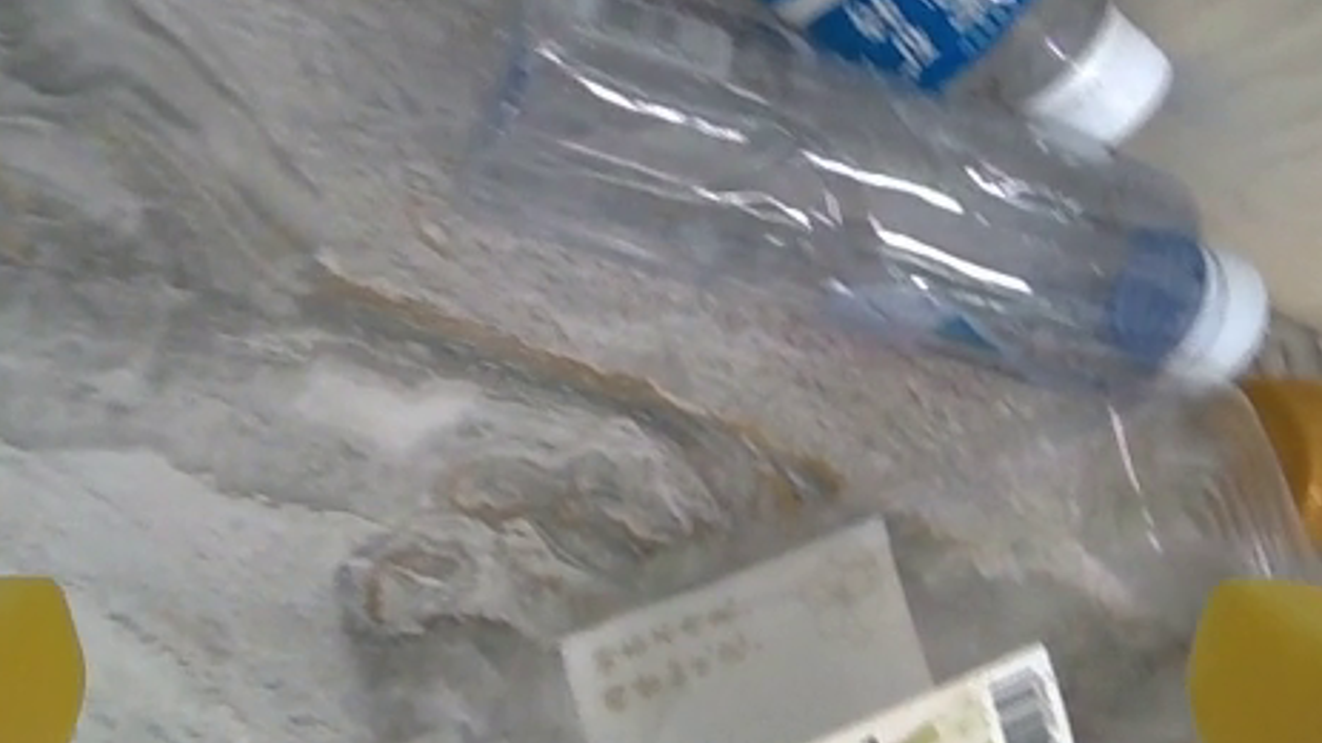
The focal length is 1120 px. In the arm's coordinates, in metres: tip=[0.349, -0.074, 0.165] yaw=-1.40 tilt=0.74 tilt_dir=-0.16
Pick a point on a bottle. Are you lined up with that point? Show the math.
Bottle: at (663, 132)
Spot straight below the gripper: (428, 556)
Error right in the image ≈ 0.037 m
Error up in the image ≈ 0.082 m
Image right, in the arm's axes = (cos(yaw), sin(yaw)) = (cos(-1.40), sin(-1.40)) = (0.170, -0.985)
Image up, in the arm's axes = (-sin(yaw), cos(yaw)) = (0.985, 0.170)
Move = error right × image right + error up × image up = 0.037 × (0.170, -0.985) + 0.082 × (0.985, 0.170) = (0.087, -0.023) m
Goal = tip + move = (0.349, -0.074) + (0.087, -0.023) = (0.436, -0.097) m
Distance to move = √(0.087² + (-0.023)²) = 0.090 m
Lined up (within 0.02 m)? 0.090 ≥ 0.02, so no
